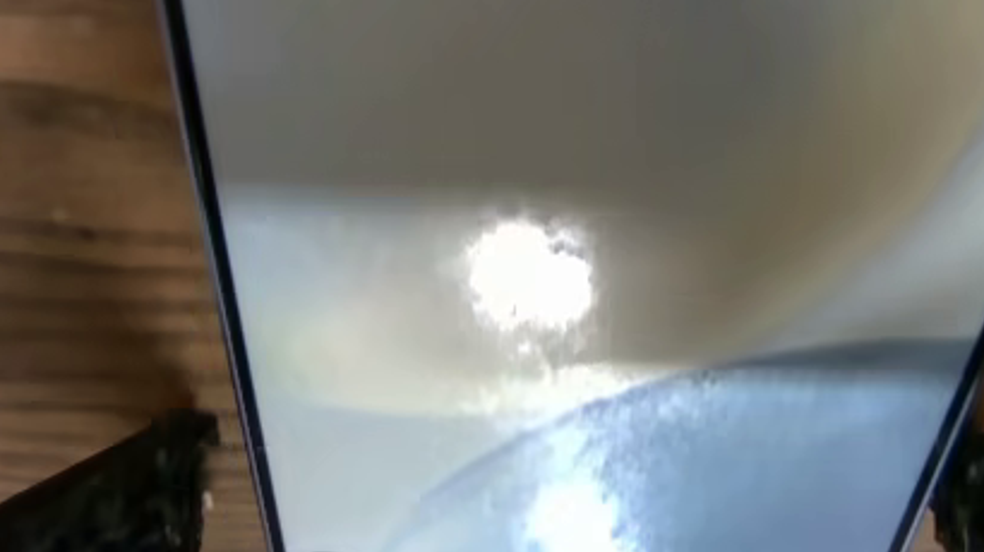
What is the full left/right, up/down, forward/back move of the jaws toward the phone? Tell me briefly.
The move is 0.7cm right, 5.6cm up and 0.8cm back.
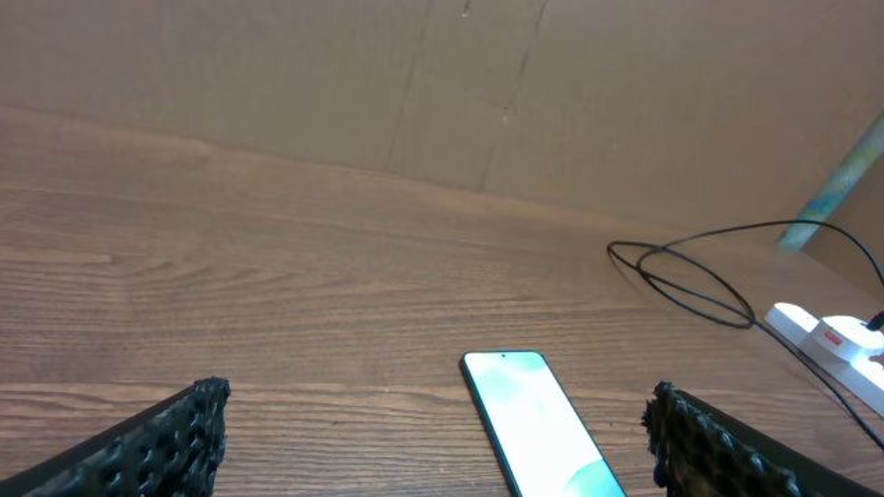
What is the full left/right, up/down, forward/back move of the jaws toward the phone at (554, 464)? Tell me briefly.
The move is 7.3cm right, 18.1cm down and 12.8cm forward.
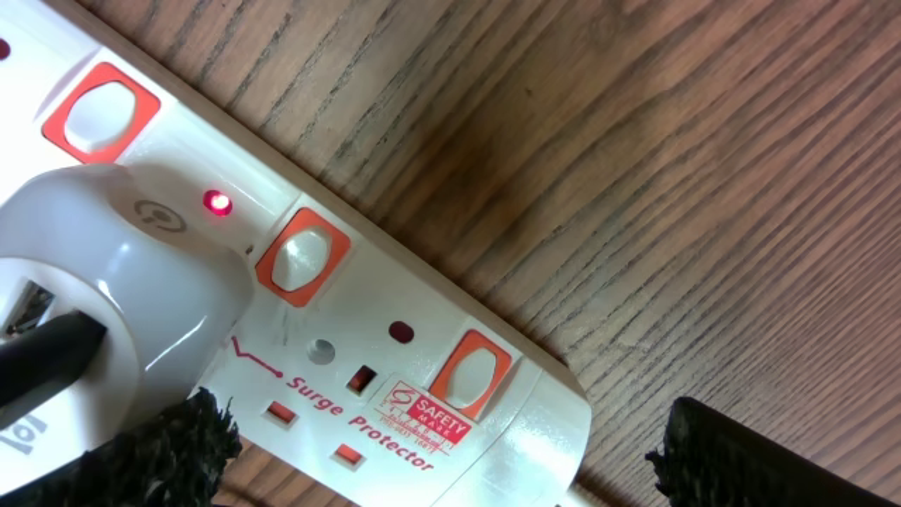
What is the full left/right, up/down, forward/back move of the jaws toward the small red light at (217, 202)? Tell me briefly.
The move is 5.5cm left, 3.6cm up and 3.3cm forward.
